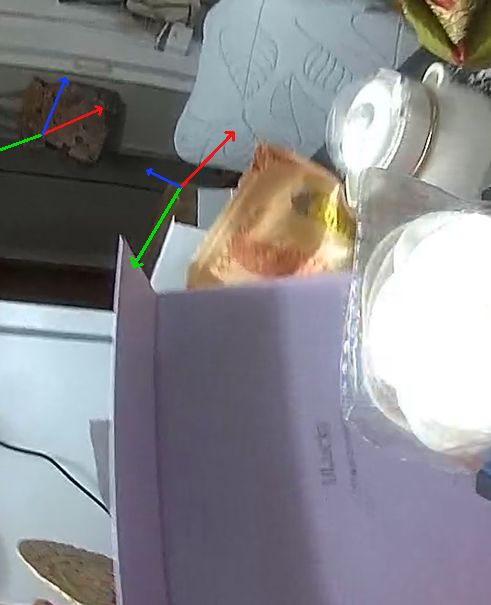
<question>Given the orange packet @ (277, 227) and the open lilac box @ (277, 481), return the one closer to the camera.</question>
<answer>Pretty sure it's the open lilac box.</answer>
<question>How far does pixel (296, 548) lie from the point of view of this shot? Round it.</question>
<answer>Its depth is about 25 cm.</answer>
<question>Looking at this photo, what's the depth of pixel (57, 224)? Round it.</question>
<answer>Maybe 343 cm.</answer>
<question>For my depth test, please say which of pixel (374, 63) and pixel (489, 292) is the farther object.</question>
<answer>Pixel (374, 63), it's more distant.</answer>
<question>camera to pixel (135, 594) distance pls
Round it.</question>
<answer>The depth is 22 cm.</answer>
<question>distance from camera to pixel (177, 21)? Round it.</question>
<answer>It's 188 cm away.</answer>
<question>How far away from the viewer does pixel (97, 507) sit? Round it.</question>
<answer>Somewhere near 85 cm.</answer>
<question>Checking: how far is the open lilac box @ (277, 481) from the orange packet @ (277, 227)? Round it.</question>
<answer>Approximately 16 cm.</answer>
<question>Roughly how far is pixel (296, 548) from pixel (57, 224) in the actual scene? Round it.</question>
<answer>My estimate is 346 cm.</answer>
